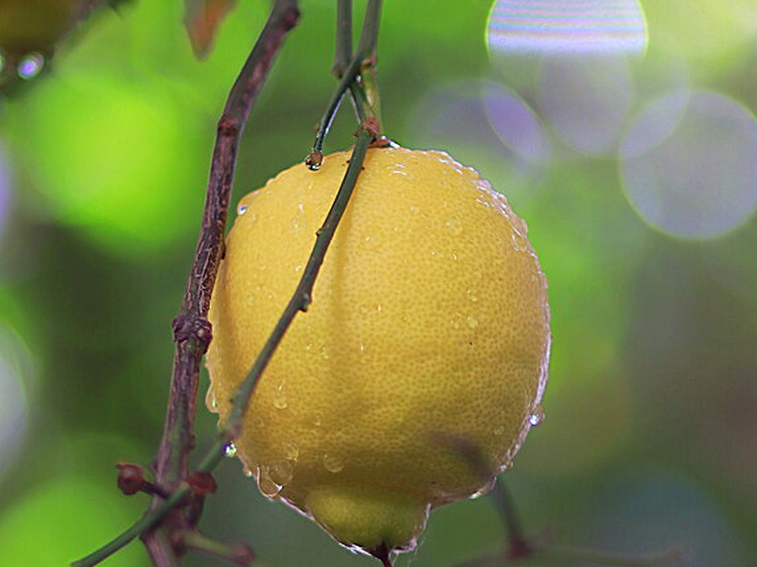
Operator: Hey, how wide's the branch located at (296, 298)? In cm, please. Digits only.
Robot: 0.3
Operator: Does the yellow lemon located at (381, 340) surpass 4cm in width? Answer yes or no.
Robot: yes
